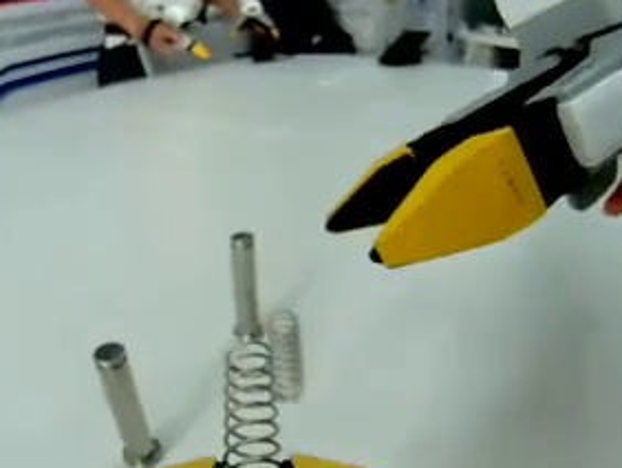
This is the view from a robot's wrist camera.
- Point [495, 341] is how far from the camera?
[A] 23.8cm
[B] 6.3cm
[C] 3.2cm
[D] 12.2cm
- A
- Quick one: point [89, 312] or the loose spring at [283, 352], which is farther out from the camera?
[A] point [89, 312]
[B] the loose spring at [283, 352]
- A
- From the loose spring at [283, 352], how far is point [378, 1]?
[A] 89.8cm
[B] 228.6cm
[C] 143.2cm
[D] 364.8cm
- B
